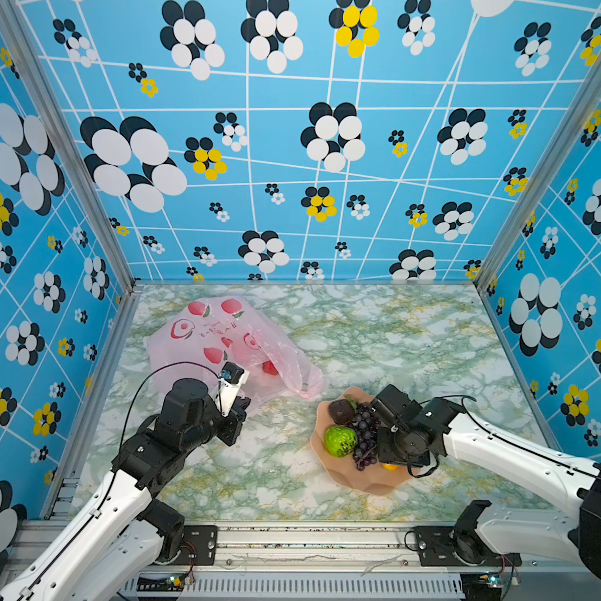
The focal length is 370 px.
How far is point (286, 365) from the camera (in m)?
0.932
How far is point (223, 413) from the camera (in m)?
0.670
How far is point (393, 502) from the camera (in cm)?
80.8
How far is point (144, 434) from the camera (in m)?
0.584
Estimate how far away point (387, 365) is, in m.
1.034
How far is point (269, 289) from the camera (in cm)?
121.7
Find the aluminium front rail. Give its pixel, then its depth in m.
(278, 560), 0.739 m
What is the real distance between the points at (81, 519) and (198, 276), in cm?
87.3
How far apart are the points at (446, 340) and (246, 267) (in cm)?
66.0
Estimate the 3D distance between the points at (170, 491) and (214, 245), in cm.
70.4
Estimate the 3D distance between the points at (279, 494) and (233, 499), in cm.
10.2
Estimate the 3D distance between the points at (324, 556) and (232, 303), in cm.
60.7
